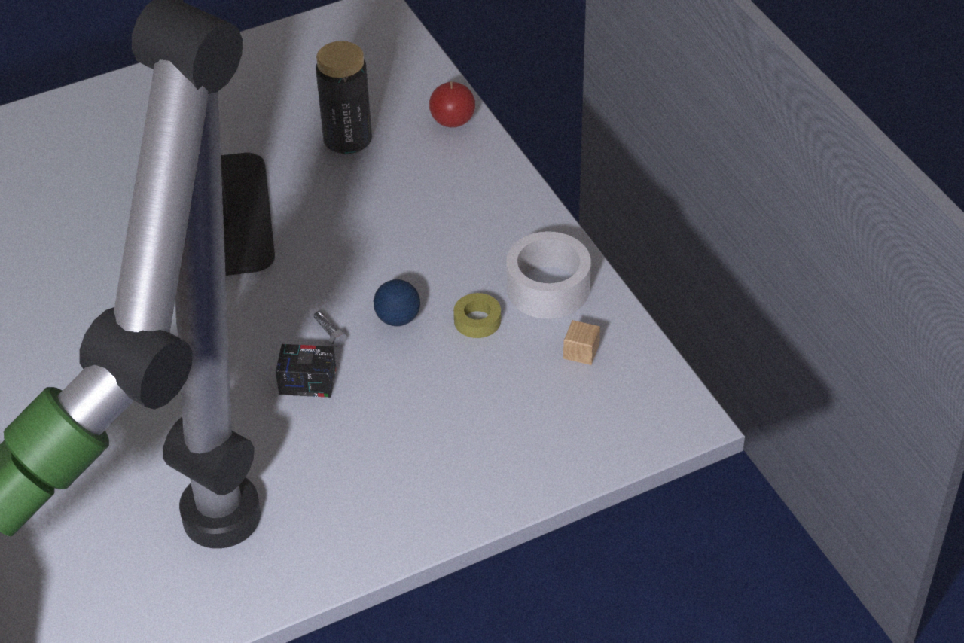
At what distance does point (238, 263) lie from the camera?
2.226 m

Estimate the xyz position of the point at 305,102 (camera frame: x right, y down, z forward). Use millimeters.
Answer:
(-243, -301, 2451)

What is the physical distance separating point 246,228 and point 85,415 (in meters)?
0.781

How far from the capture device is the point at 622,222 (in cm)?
302.6

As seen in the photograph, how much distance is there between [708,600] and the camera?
269.4 centimetres

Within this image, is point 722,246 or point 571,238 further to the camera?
point 722,246

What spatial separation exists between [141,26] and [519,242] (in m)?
0.748

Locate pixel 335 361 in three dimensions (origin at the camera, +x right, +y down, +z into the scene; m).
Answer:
(-0.174, 0.048, 2.124)

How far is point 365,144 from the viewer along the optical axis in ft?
7.786

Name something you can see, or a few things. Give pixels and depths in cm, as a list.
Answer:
- bolt [330, 329]: 214.0 cm

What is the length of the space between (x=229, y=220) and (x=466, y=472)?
1.665ft

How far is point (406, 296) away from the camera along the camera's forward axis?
2125 millimetres

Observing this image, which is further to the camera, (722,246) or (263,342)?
(722,246)

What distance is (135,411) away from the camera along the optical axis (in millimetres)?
2076

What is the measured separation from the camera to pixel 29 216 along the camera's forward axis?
230.5 centimetres

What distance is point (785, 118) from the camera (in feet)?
7.855

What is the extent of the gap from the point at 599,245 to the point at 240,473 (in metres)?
1.383
